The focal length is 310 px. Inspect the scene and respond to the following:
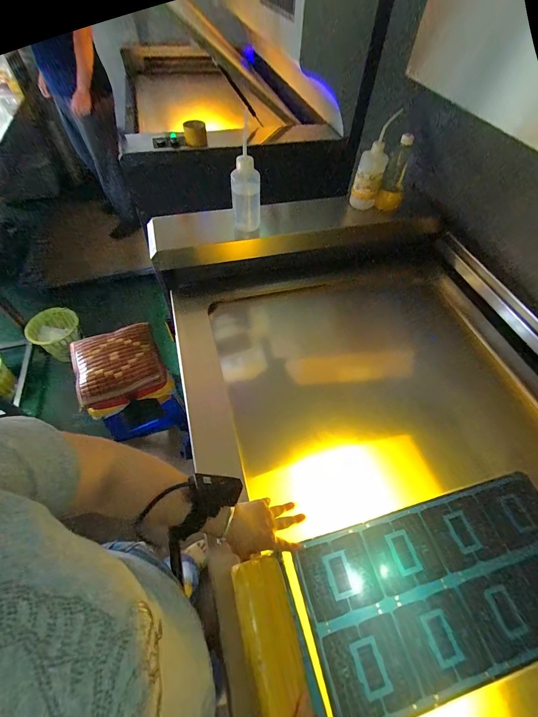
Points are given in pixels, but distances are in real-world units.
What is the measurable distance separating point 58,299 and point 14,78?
1253mm

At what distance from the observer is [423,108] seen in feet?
2.612

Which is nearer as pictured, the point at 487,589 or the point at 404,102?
the point at 487,589

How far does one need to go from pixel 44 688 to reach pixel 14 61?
240.0 cm

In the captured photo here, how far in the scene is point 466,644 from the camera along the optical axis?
0.486m

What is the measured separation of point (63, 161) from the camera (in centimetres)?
194.0

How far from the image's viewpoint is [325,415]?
1026mm

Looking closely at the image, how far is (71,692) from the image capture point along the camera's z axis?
162 millimetres

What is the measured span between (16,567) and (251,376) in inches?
33.30

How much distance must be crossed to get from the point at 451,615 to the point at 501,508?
0.738 ft

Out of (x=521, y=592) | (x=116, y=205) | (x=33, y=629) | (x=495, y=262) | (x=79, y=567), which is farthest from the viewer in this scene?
(x=116, y=205)

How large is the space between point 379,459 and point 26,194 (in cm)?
194.9

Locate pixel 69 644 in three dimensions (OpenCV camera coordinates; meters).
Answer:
(-0.111, 0.160, 0.171)

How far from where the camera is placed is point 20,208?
149.4 centimetres

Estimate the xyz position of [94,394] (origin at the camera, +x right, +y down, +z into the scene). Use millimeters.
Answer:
(-647, 134, 1137)

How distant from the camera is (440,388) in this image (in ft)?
3.009

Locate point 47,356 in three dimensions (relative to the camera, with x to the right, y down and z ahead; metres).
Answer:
(-1.233, -0.010, 1.705)

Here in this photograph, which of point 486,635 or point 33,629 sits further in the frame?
point 486,635

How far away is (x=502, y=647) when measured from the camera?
1.598 ft

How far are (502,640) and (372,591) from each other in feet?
0.686

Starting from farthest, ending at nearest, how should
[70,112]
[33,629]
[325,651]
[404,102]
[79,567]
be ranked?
[70,112]
[404,102]
[325,651]
[79,567]
[33,629]

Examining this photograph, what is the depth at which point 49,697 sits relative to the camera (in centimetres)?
15.5

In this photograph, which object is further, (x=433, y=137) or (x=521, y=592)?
(x=433, y=137)
